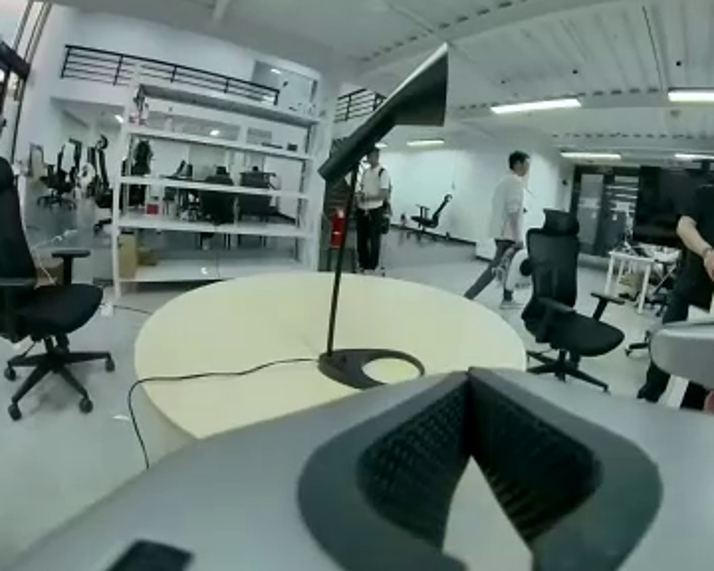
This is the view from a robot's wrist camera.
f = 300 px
Along the viewing direction, how far away is pixel 288,367? Use m. Leave out the unit.
=> 0.65
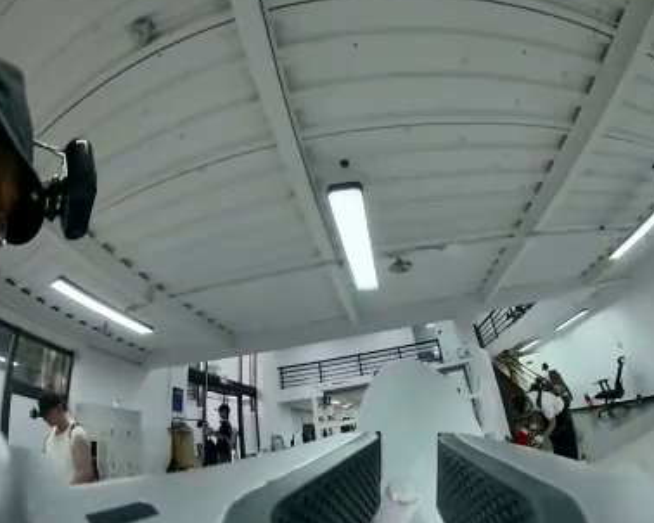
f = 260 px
Along the viewing direction, how far away is pixel 514,170? Use m. Leave out the unit.
=> 1.70
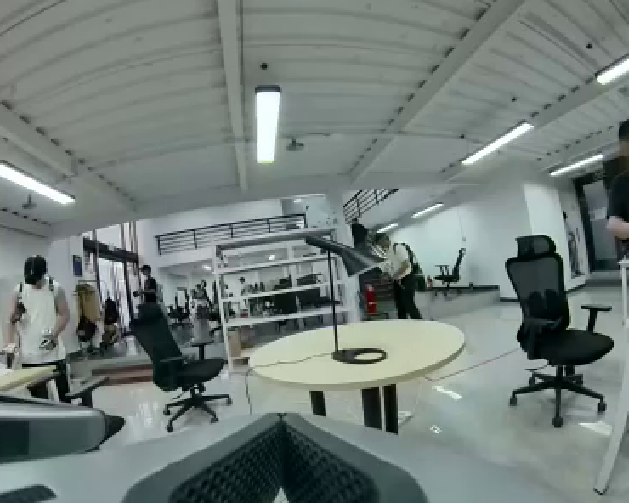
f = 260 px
Along the viewing direction, how far away is pixel 495,180? Use m. Leave out the unit.
=> 4.72
